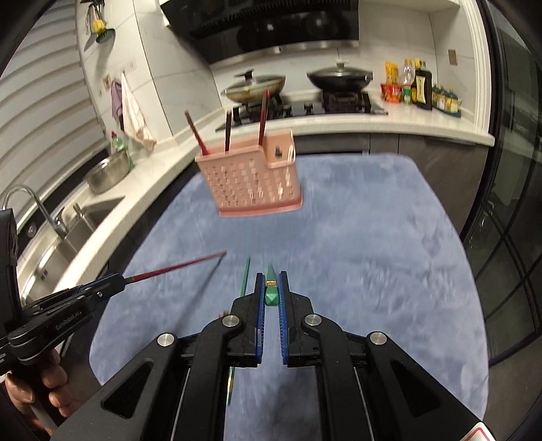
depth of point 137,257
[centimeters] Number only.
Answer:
42.2
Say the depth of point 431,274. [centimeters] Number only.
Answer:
24.6
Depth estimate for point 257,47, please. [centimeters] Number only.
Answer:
83.9
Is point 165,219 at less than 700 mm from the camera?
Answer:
Yes
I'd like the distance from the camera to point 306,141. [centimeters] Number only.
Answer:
73.3
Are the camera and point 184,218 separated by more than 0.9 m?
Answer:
No
